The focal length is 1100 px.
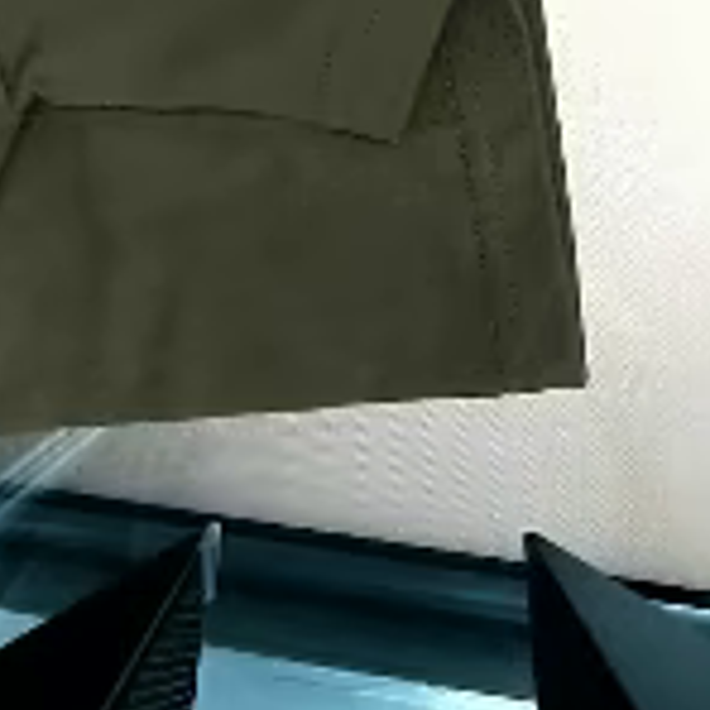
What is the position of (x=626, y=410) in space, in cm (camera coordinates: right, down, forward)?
(7.3, 1.5, 29.6)

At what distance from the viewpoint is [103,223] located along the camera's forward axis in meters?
0.305

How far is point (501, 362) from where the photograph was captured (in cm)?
29.3

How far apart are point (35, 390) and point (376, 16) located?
14.5 cm

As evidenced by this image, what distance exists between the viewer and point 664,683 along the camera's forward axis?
0.453 feet

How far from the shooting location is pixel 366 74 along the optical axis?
10.92 inches

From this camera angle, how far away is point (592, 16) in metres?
0.271

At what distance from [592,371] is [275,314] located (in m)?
0.087

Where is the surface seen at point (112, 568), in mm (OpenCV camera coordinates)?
(-77, 68, 345)

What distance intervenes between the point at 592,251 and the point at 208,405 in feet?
0.376

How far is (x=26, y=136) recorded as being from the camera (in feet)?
0.996

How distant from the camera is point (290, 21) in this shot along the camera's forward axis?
278 mm

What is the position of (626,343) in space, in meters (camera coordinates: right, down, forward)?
(0.072, -0.003, 0.291)

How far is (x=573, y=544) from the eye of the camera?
1.015 ft

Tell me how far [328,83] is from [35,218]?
9.2 centimetres

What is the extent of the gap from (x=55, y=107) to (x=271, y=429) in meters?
0.106

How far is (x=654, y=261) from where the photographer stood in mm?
284

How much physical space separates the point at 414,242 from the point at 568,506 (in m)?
0.086
